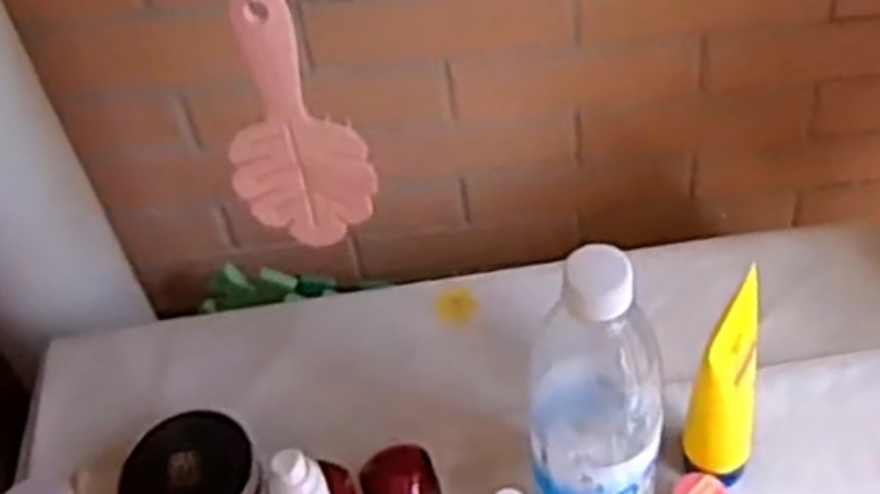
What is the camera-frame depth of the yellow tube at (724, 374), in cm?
60.9
